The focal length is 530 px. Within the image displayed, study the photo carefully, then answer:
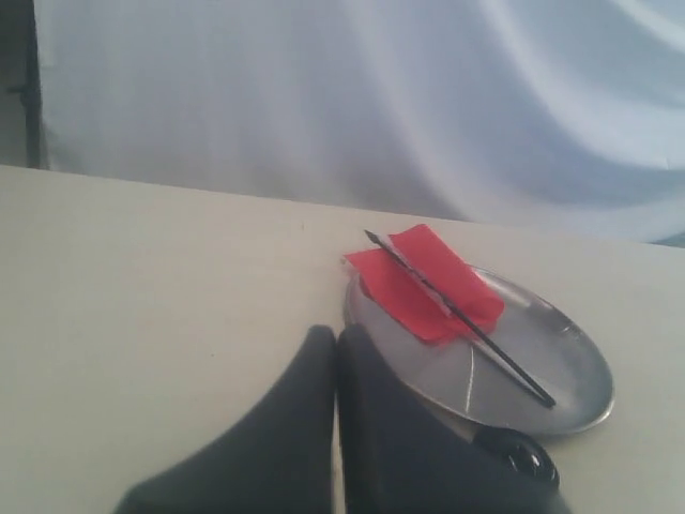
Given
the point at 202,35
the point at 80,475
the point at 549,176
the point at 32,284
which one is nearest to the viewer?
the point at 80,475

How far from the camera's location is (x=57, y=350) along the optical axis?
369 millimetres

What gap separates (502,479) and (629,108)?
1.147m

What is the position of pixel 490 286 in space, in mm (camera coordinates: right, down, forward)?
(172, 61, 607)

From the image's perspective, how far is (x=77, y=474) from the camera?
0.294m

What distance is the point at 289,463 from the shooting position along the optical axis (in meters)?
0.062

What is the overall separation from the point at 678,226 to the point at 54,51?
1.311 m

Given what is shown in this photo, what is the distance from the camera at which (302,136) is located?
3.011 feet

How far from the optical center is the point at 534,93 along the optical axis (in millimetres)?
967

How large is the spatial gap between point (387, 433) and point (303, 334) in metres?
0.386

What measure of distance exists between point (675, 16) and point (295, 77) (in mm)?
690

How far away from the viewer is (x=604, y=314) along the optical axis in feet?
2.108

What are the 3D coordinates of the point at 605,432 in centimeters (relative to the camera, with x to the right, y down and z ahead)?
(22.3, 16.7, 44.8)

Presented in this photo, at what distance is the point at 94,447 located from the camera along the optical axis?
1.024 ft

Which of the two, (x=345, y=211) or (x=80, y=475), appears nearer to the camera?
(x=80, y=475)

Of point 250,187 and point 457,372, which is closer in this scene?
point 457,372

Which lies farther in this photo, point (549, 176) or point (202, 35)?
point (549, 176)

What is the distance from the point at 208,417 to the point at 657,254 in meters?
0.831

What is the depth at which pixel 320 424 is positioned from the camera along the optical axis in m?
0.074

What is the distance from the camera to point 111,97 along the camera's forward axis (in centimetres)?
82.8

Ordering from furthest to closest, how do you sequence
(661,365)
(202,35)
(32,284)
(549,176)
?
(549,176) → (202,35) → (661,365) → (32,284)

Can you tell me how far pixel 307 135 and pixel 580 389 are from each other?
1.970ft

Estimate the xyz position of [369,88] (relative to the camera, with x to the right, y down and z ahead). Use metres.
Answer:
(0.049, -0.247, 0.897)
